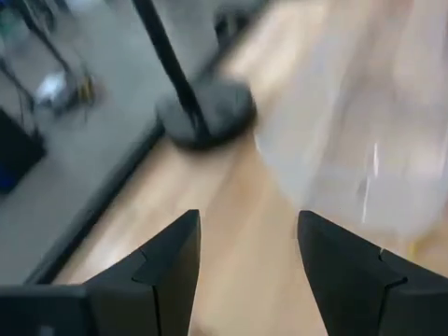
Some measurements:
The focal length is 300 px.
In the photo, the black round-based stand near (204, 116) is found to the left of the gripper.
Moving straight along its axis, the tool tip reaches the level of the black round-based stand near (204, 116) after 278 mm.
